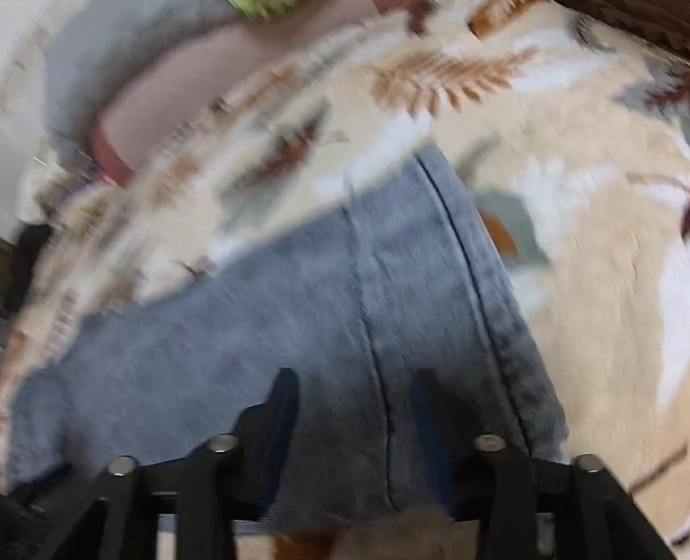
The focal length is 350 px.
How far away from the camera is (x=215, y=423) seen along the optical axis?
17.2cm

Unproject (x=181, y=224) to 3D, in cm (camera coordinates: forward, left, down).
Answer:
(35.8, 18.3, -6.2)

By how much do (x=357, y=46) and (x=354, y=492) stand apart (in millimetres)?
507

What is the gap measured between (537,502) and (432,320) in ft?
0.28

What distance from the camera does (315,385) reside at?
6.02 inches

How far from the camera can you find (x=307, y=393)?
0.15m

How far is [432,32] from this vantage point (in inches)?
13.52

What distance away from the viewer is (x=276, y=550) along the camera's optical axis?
13.3 cm

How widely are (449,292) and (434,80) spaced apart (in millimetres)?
236

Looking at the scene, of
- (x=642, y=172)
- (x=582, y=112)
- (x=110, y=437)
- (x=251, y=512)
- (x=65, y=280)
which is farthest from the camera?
(x=65, y=280)

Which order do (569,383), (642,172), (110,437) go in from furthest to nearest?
(110,437), (642,172), (569,383)

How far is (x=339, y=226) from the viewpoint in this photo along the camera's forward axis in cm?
19.5

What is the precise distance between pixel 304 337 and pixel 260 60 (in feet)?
1.93

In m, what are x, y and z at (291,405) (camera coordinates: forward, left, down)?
(0.101, 0.016, 0.038)

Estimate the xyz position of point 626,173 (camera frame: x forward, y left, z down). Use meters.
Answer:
(0.137, -0.153, -0.059)

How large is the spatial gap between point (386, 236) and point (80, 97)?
79.5 cm

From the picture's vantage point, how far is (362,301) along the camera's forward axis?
0.533 feet

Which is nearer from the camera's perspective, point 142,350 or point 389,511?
point 389,511

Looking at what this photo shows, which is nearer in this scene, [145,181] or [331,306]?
[331,306]

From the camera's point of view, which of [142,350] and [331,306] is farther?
[142,350]

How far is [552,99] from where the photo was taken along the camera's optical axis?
0.20m

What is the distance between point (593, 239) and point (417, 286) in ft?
0.29

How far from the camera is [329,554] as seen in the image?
0.12 m
